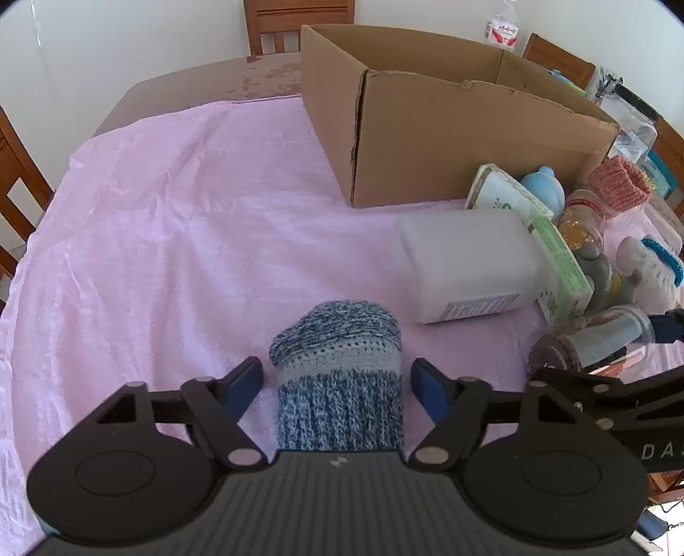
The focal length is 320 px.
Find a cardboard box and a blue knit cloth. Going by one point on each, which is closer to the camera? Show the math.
Cardboard box: pixel (407, 110), depth ≈ 16.5 cm
Blue knit cloth: pixel (338, 362), depth ≈ 12.0 cm
Depths: 12.0 < 16.5
Closer: blue knit cloth
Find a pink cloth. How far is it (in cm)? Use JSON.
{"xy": [188, 234], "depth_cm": 20.4}
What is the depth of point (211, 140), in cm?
28.0
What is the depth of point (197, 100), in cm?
36.4
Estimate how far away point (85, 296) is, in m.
0.169
